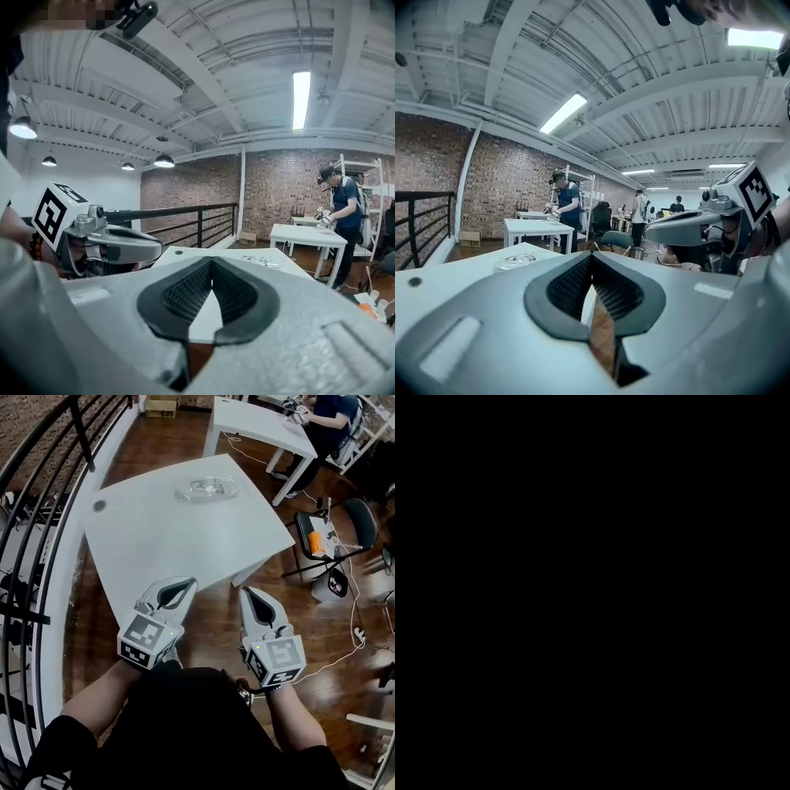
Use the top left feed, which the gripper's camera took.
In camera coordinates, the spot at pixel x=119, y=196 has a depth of 536 centimeters.
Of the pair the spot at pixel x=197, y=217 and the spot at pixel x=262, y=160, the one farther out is the spot at pixel x=197, y=217.
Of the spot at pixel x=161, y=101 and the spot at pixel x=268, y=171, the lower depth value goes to the spot at pixel x=161, y=101.
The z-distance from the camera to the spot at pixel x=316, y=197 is 185 centimeters.
